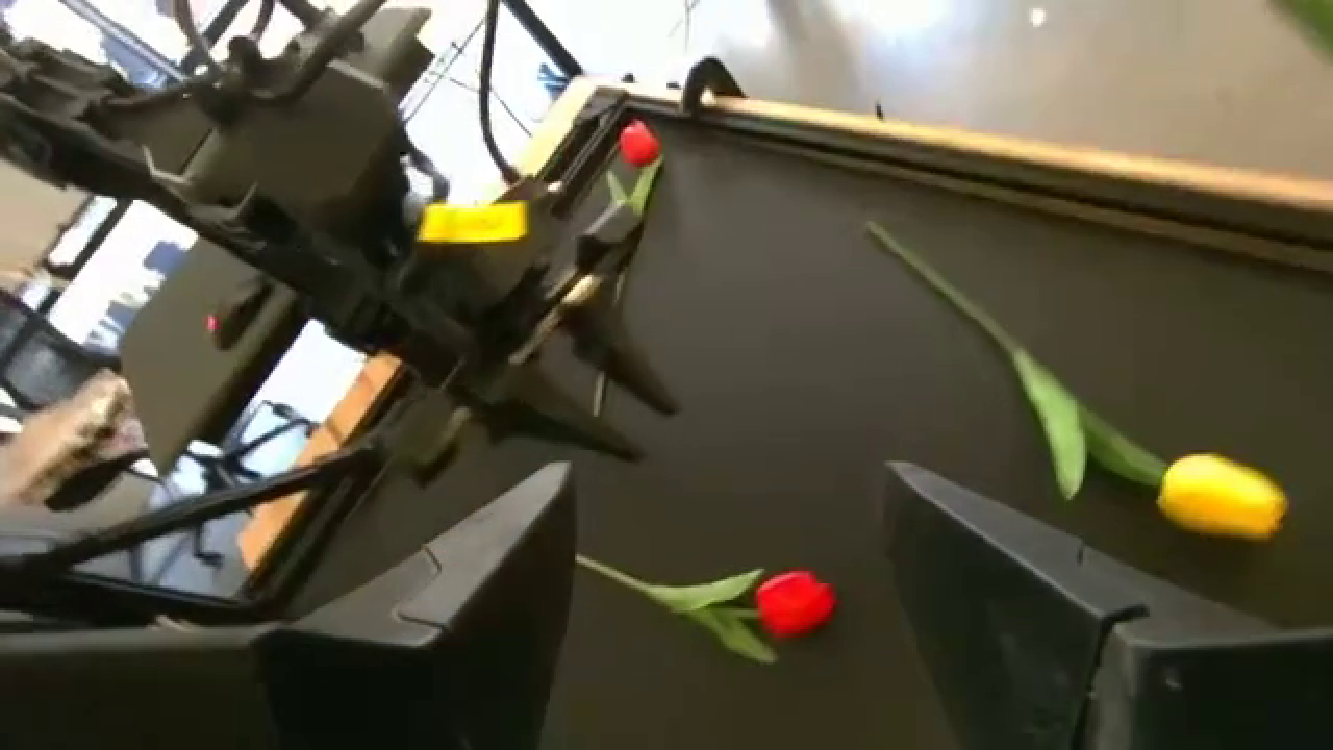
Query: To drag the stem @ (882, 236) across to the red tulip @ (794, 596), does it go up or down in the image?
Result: down
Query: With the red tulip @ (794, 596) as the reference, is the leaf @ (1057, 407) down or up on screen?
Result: up
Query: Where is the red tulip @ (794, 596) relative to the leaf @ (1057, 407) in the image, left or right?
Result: left
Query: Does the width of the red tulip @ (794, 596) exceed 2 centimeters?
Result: yes
